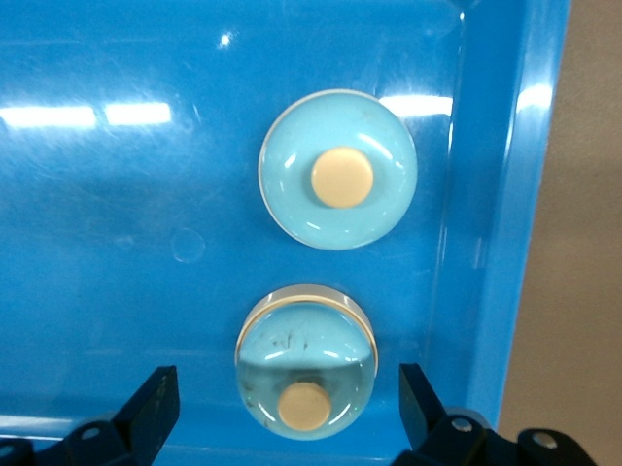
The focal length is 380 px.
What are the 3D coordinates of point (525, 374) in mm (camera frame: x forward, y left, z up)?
(184, -105, -69)

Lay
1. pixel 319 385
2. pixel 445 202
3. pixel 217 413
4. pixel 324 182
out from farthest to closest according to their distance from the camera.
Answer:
pixel 217 413 → pixel 445 202 → pixel 319 385 → pixel 324 182

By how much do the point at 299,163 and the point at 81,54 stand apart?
110 mm

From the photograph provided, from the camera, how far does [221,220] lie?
0.169m

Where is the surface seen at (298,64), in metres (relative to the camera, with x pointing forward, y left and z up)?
(0.155, 0.006, 0.070)

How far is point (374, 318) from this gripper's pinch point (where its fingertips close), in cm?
4.6

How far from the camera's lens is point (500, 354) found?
0.483ft

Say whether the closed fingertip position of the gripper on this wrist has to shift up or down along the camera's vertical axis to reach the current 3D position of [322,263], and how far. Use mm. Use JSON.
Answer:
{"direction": "up", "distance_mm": 46}

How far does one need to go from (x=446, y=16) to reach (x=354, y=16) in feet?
0.120

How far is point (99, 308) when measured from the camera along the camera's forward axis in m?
0.180

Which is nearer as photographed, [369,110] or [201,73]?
[369,110]

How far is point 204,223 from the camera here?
0.170 metres

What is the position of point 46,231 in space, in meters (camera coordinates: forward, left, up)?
(0.173, 0.124, 0.001)

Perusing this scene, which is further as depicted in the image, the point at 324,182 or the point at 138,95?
the point at 138,95

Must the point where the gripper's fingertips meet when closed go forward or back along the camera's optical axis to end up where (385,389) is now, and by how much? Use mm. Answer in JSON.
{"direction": "forward", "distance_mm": 21}

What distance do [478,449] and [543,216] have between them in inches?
4.53

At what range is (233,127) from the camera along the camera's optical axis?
0.528 feet

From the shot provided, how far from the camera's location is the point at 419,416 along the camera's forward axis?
120 millimetres

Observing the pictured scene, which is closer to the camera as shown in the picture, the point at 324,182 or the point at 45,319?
the point at 324,182

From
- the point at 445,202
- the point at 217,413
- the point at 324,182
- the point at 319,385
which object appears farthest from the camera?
the point at 217,413

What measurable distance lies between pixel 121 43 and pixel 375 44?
105 mm

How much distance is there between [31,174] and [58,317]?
0.228ft

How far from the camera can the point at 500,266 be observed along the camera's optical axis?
14.0cm

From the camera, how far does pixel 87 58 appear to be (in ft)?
0.514

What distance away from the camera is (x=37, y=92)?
16.0 cm

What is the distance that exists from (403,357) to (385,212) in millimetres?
84

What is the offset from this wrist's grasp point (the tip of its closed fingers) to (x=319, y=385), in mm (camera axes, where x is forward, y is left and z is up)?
(-22, -13, 2)
